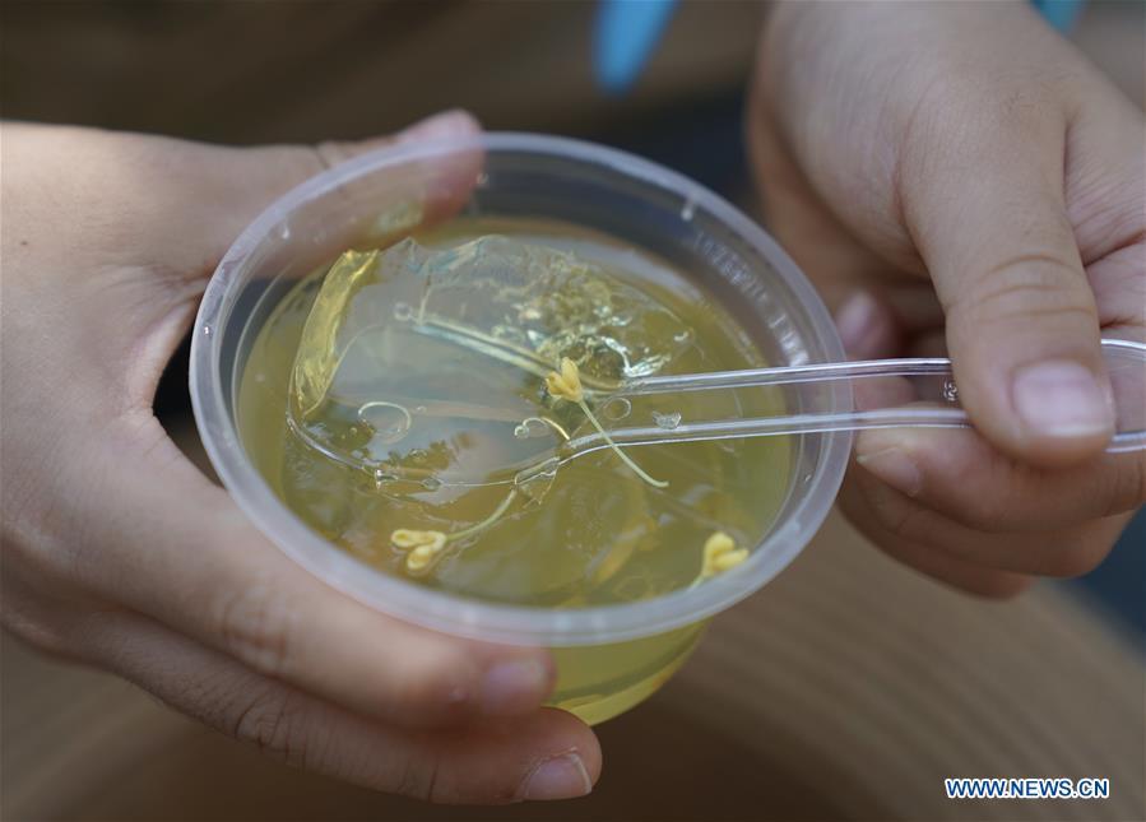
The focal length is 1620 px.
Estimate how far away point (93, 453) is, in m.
0.250
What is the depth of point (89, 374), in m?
0.258
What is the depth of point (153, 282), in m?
0.275
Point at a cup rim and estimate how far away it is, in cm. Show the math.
Position in the image: (445, 602)
Opposite edges: (190, 362), (833, 500)
Size in pixels = sqrt((833 - 190)**2 + (500 - 362)**2) = 658 px
Actual size ~ 9.8 cm
Distance = focal length * actual size / size in pixels = 1620 * 9.8 / 658 = 24.1 cm
